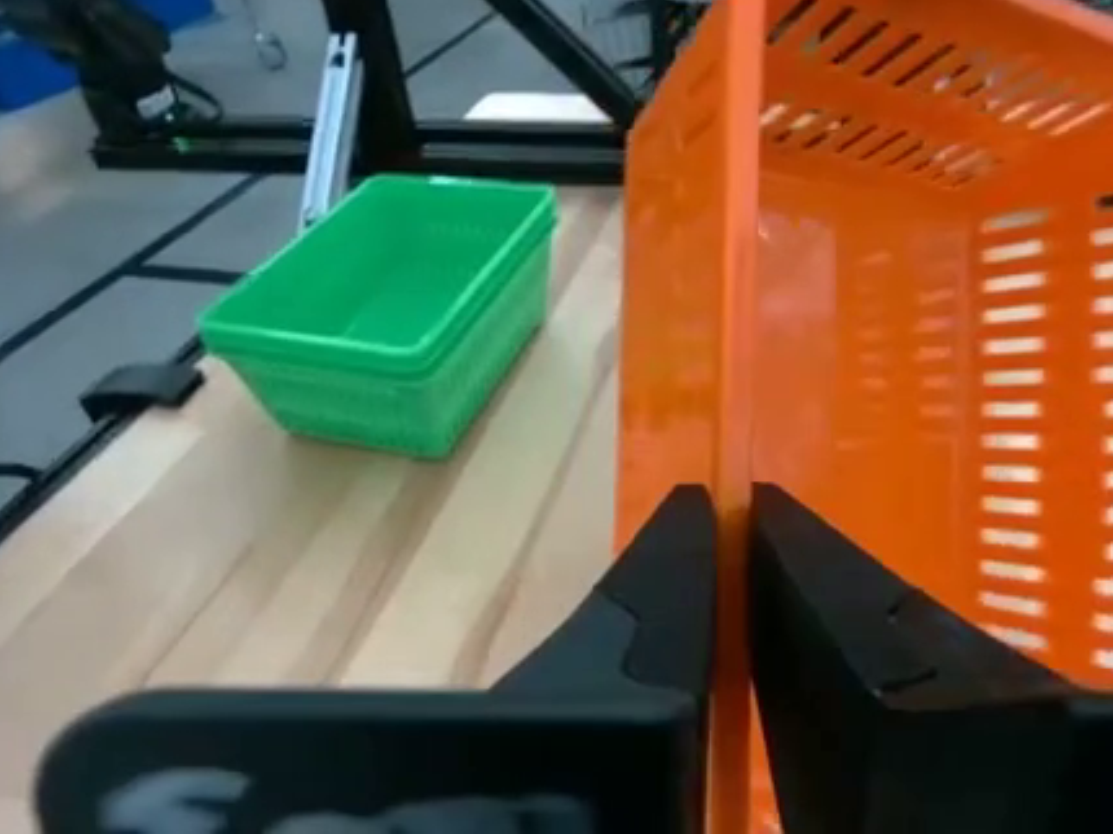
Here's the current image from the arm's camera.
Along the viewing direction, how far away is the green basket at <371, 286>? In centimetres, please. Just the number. 46
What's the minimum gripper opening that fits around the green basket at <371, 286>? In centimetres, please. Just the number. 15
